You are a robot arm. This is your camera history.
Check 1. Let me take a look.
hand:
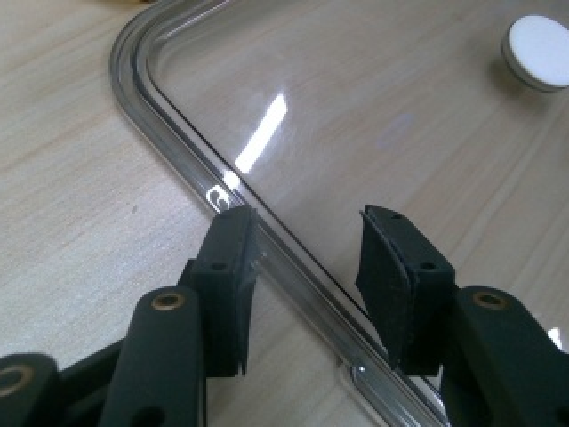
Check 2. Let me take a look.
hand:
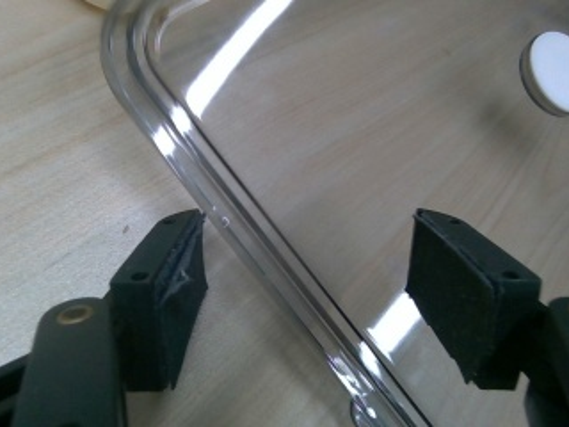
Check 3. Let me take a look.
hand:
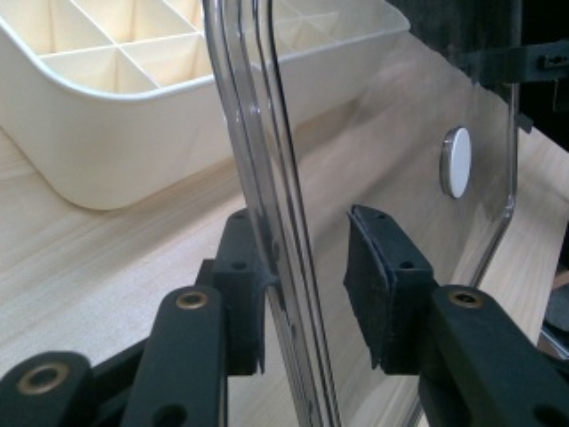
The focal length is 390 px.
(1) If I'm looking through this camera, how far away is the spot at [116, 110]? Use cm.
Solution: Around 13.6 cm.
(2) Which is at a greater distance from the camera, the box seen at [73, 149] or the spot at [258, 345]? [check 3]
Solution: The farther one is the box seen at [73, 149].
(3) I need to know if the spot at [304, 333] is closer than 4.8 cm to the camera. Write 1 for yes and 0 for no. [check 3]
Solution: 0
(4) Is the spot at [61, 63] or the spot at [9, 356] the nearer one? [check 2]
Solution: The spot at [9, 356] is nearer.
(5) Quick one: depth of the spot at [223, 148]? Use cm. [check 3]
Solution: Estimated at 22.5 cm.
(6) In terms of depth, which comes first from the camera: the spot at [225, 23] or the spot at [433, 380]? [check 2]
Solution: It's the spot at [433, 380].
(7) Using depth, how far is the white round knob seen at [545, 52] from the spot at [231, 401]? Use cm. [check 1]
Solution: Straight line: 19.0 cm.
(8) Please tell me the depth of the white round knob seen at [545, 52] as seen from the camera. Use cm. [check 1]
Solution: Its depth is about 17.3 cm.
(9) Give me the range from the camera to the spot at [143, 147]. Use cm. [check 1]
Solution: Roughly 11.8 cm.
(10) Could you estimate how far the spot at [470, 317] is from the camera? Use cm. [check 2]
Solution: 7.4 cm or so.
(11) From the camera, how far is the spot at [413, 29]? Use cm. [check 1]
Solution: Estimated at 17.7 cm.
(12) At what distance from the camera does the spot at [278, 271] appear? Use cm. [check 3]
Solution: Its depth is about 8.3 cm.
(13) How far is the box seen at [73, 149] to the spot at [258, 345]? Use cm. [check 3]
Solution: Around 12.0 cm, point to point.
